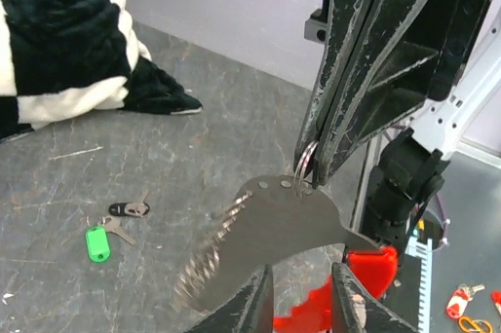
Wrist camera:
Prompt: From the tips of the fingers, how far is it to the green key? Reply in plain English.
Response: Distance from the claw tips to the green key is estimated at 418 mm.

